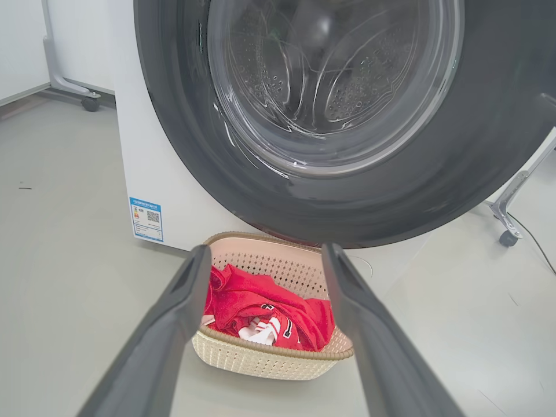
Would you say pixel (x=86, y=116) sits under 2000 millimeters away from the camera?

Yes.

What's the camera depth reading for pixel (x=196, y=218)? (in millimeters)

549 millimeters.

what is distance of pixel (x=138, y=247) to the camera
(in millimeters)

606 millimeters.

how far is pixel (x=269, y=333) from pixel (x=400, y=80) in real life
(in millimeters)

409 millimeters.

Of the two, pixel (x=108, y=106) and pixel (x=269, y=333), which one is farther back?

Pixel (x=108, y=106).

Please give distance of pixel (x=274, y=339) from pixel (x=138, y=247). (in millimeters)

373 millimeters.

